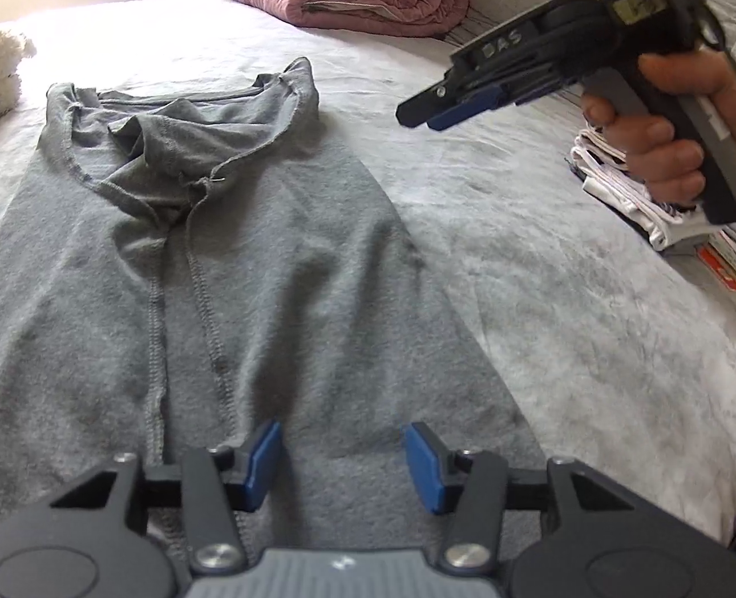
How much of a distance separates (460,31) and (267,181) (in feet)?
3.434

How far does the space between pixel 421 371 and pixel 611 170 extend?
396 mm

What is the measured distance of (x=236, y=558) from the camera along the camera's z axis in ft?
0.184

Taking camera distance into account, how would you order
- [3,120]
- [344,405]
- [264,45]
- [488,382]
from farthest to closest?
[264,45], [3,120], [488,382], [344,405]

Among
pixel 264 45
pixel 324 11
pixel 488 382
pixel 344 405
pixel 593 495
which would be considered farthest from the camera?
pixel 324 11

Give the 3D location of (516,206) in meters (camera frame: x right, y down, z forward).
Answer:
(0.131, -0.082, 0.355)

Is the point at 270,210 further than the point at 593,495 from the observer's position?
Yes

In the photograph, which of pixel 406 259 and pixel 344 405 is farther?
pixel 406 259

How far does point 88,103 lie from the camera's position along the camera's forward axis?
0.315 metres

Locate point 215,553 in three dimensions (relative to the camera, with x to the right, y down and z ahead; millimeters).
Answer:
(-24, 41, 57)

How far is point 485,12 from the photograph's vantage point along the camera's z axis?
93.3 cm

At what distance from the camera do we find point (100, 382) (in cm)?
14.0

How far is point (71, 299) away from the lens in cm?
16.0

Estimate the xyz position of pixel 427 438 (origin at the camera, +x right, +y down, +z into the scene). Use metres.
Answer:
(0.019, 0.042, 0.125)

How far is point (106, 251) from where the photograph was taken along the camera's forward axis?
18.1 cm

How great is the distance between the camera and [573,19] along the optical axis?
157mm

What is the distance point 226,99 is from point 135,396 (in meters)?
0.350

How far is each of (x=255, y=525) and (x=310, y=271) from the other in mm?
133

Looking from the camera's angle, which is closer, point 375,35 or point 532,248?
point 532,248

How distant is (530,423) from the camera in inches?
7.46

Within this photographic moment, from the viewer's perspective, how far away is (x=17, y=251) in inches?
6.88

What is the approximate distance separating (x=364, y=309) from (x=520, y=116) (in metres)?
0.544

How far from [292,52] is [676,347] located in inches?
24.90
